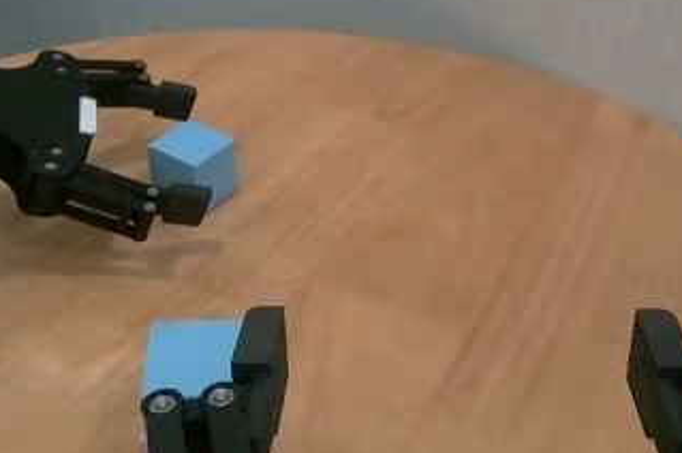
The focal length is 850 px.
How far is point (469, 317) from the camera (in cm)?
36.3
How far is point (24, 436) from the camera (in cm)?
29.4
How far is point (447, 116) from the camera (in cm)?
50.8
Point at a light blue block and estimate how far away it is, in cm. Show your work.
Pixel: (193, 152)
Edge pixels: (153, 142), (238, 178)
Apparent size = sqrt((238 - 153)^2 + (178 - 142)^2) = 92 px
Actual size: about 4.4 cm
Distance from the camera = focal length * actual size / apparent size = 850 * 4.4 / 92 = 40.7 cm
